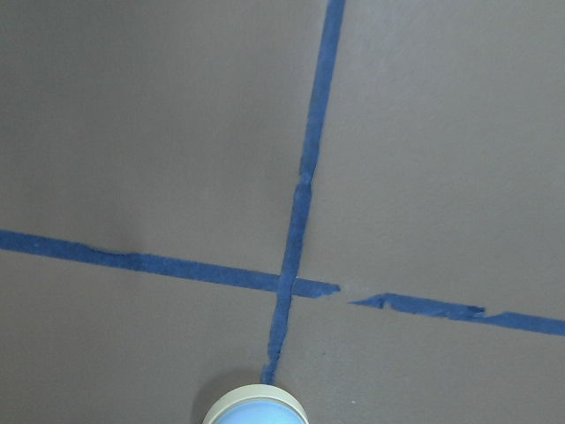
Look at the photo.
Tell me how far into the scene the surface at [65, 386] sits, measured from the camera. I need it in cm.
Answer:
around 22.2 cm
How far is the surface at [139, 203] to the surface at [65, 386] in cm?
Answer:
around 10.7 cm
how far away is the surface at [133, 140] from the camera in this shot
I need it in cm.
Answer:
around 22.1 cm
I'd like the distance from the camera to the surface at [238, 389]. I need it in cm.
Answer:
around 23.1 cm
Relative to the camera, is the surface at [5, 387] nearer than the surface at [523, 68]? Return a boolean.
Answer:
true
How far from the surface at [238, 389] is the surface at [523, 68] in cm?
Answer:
around 25.6 cm
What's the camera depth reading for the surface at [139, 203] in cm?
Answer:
around 22.3 cm
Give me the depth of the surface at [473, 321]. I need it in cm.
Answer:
around 25.4 cm
